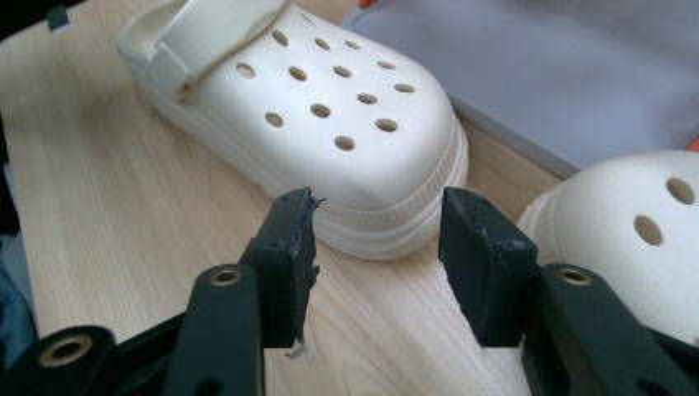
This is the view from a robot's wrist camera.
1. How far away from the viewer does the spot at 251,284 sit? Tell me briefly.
I'd say 2.6 inches.
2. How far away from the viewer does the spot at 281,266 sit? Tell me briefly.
I'd say 2.8 inches.
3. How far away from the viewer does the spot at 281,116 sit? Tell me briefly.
I'd say 6.1 inches.
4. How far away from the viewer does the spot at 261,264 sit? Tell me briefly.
I'd say 2.8 inches.
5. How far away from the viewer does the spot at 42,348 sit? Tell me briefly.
I'd say 2.1 inches.
